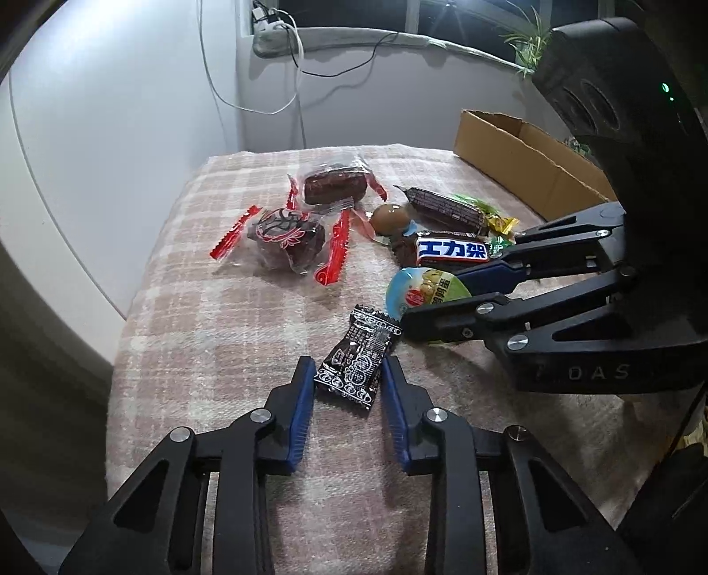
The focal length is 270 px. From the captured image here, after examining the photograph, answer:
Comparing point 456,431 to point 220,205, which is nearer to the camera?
point 456,431

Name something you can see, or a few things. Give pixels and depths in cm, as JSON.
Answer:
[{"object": "plaid cloth", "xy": [213, 345], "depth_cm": 13.0}, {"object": "black candy sachet", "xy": [357, 356], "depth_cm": 12.1}]

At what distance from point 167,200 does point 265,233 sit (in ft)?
0.536

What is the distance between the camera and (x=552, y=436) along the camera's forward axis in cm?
10.0

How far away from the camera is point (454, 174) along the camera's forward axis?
268 mm

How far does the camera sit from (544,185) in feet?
0.674

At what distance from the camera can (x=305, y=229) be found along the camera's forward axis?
0.150 metres

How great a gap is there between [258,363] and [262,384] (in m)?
0.011

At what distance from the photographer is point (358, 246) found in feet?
0.597

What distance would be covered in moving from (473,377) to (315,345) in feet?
0.269

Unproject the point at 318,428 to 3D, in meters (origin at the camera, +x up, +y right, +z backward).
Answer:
(-0.058, -0.013, -0.108)

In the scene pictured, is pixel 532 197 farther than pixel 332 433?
Yes

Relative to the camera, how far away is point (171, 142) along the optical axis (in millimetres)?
213

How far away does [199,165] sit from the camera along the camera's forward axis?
0.991ft

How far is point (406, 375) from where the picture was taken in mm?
124

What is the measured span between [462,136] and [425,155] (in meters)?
0.058

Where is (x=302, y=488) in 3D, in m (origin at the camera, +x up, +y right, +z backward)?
(-0.080, -0.019, -0.090)

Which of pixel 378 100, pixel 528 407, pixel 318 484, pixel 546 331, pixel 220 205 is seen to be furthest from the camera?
pixel 378 100
